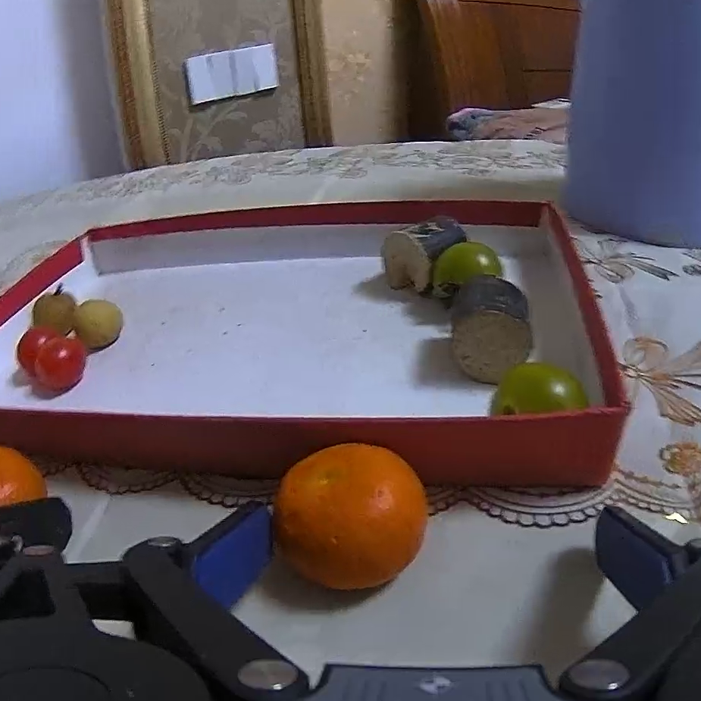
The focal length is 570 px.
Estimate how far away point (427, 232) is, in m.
0.280
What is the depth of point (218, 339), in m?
0.267
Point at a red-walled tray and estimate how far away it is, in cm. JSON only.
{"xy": [266, 344], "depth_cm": 26.0}
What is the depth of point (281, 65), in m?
0.939
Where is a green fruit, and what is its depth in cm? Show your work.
Pixel: (531, 389)
Edges: (496, 390), (580, 384)
Span in the image = sqrt((580 - 496)^2 + (390 - 384)^2) = 84 px
Actual span: about 2.7 cm
Depth = focal length * actual span / span in the image = 570 * 2.7 / 84 = 18.3 cm
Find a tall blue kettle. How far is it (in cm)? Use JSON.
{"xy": [670, 142], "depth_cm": 32.3}
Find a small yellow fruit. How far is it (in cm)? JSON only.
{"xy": [98, 320], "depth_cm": 25.8}
